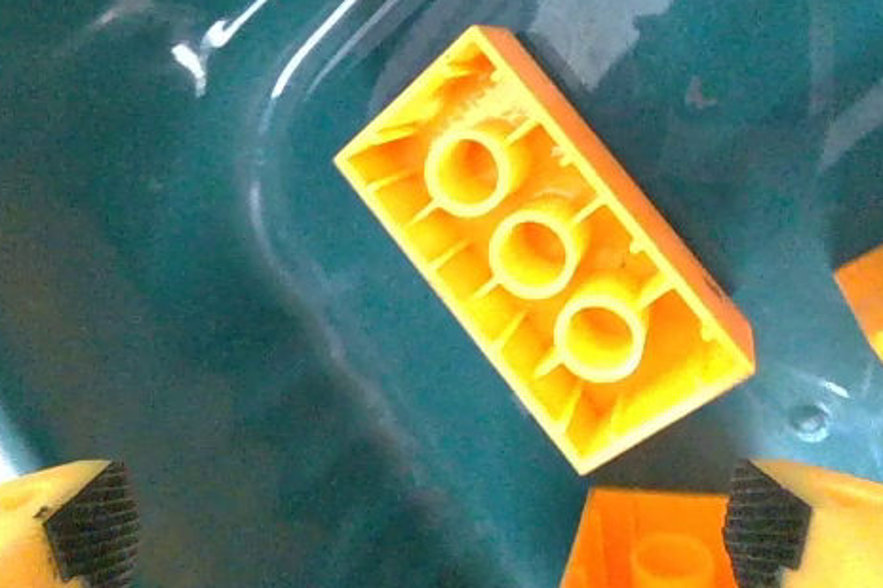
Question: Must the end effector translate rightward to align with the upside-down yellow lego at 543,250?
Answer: Yep

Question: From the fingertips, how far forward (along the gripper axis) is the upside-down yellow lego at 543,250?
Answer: 3.7 centimeters in the pointing direction.

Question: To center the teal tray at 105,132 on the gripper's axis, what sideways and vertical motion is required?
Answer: You'd move 4.9 centimeters left and 3.5 centimeters up.

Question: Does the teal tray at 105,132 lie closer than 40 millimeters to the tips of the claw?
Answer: Nope

